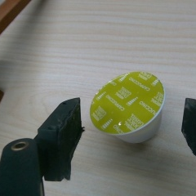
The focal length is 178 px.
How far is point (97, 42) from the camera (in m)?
0.19
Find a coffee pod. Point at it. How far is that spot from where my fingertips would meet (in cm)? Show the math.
Where the fingertips would meet: pixel (130, 108), depth ≈ 11.2 cm
Coffee pod: pixel (129, 108), depth ≈ 9.8 cm
Ahead = object depth - fingertip depth = 9.8 - 11.2 = -1.4 cm
Right of the fingertips ≈ -0.2 cm
Down from the fingertips ≈ -0.1 cm
Straight-line distance = sqrt(ahead^2 + right^2 + down^2) = sqrt((-1.4)^2 + (-0.2)^2 + (-0.1)^2) = 1.4 cm
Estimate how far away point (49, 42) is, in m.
0.20
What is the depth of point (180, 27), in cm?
18.3
